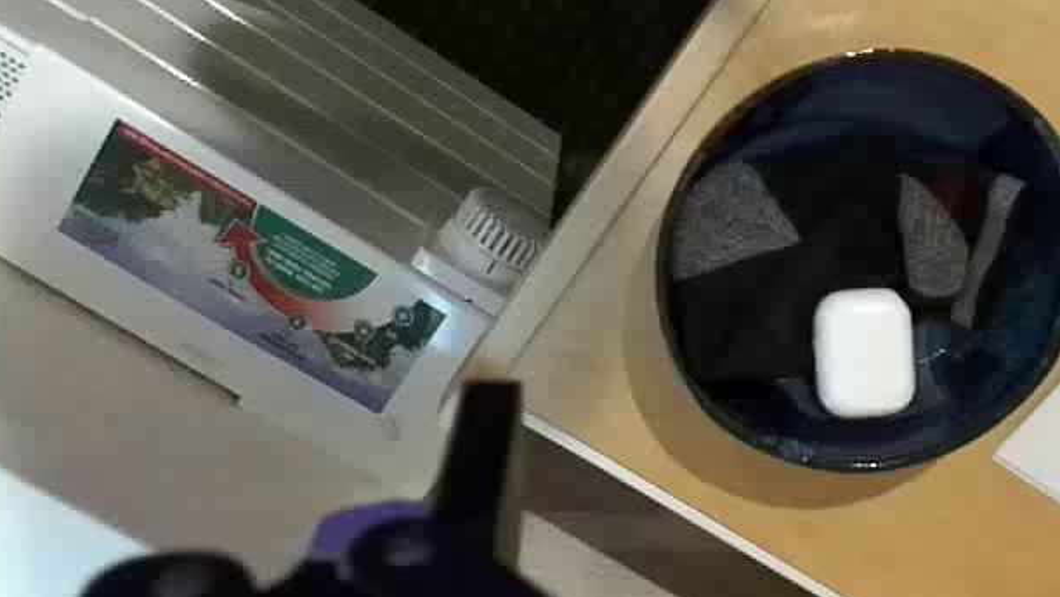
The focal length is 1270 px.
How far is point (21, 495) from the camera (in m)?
0.561
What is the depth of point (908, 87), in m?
0.572
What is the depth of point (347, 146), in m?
0.794
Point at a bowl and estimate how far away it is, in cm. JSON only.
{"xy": [889, 99], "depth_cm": 57.9}
